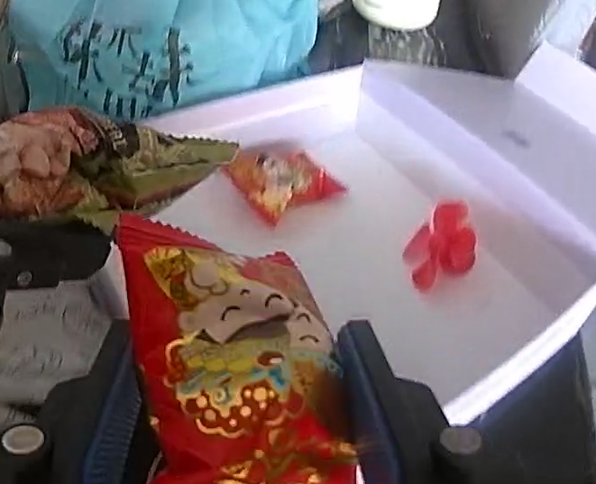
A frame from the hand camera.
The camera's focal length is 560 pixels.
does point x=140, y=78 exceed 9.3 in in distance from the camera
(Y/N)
Y
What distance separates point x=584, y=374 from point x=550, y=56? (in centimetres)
approx. 34 cm
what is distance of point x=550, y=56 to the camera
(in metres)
approx. 0.49 m
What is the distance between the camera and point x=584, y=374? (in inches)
approx. 11 in
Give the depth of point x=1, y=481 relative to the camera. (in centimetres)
approx. 6 cm
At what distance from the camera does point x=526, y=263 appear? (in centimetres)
approx. 31 cm
